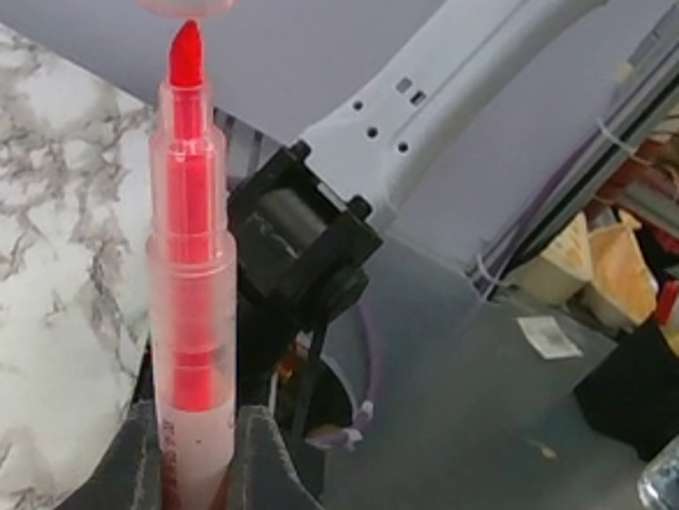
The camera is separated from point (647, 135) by 80.2 cm.
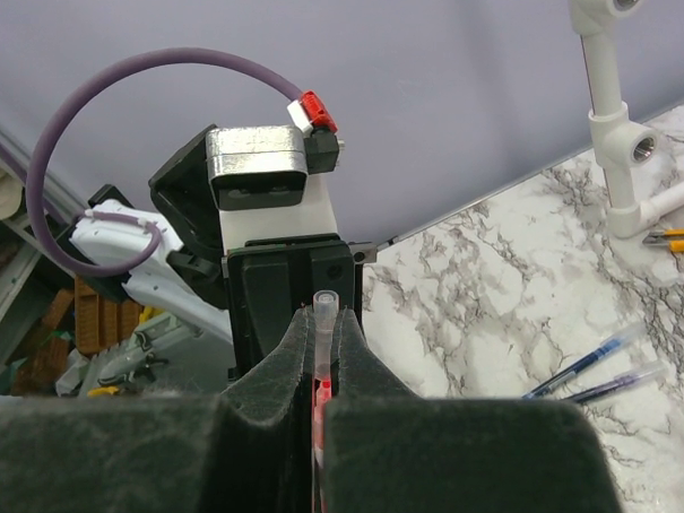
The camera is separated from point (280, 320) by 20.8 cm.
